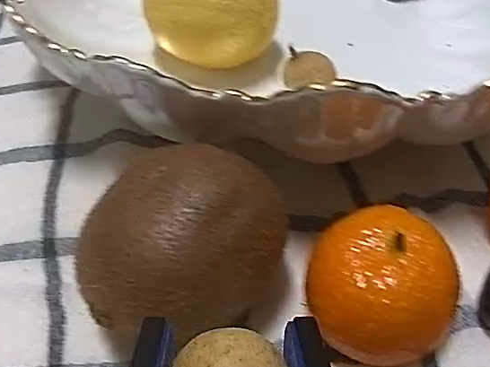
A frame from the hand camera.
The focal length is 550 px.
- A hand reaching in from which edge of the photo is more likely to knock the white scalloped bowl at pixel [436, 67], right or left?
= right
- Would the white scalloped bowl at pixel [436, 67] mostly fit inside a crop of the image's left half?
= no
